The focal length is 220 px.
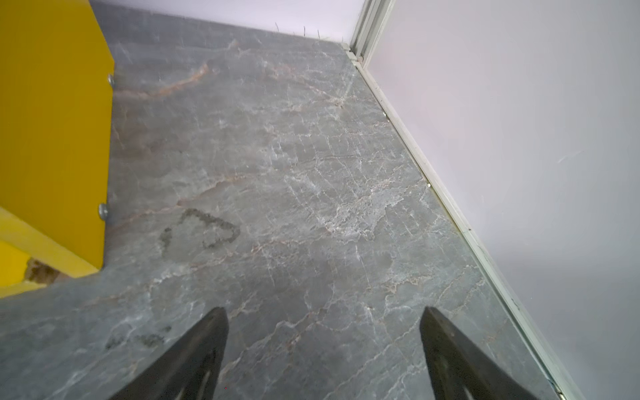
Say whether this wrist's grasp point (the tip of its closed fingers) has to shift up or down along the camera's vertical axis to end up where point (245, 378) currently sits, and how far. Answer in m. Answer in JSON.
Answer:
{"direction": "down", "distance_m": 0.047}

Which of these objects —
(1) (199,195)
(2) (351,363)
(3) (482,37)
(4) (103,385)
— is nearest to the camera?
(4) (103,385)

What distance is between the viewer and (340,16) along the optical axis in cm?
40.8

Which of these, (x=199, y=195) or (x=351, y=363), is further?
(x=199, y=195)

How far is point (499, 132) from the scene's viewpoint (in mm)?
263

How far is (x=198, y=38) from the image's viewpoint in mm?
280

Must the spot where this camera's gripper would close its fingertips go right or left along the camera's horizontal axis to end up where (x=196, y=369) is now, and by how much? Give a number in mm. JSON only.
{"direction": "left", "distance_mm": 45}

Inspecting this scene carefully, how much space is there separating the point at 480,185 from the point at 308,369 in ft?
0.919

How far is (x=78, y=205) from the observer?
0.122 metres

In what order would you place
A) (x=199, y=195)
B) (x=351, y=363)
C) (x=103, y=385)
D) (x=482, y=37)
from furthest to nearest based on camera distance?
(x=482, y=37) > (x=199, y=195) > (x=351, y=363) > (x=103, y=385)

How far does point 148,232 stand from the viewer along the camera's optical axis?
15.1 cm

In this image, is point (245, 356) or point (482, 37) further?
point (482, 37)

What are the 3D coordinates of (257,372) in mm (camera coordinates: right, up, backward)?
(-38, -97, -129)

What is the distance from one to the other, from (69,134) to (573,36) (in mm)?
392

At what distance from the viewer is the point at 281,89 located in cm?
27.4

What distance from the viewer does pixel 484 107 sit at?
0.275 m

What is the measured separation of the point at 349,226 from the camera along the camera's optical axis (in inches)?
7.84

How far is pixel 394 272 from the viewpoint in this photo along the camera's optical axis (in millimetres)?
188

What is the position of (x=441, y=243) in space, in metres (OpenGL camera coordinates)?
(0.115, -0.046, -0.220)

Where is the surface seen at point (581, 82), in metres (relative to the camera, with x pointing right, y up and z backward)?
(0.233, 0.093, -0.203)

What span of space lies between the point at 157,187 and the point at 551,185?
0.359 metres

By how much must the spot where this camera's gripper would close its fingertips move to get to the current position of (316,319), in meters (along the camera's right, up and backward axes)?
(-0.004, -0.030, -0.058)

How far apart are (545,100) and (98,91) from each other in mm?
400

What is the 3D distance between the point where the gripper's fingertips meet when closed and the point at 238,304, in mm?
75

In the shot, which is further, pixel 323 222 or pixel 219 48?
pixel 219 48

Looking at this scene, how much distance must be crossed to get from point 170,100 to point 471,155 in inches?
13.86
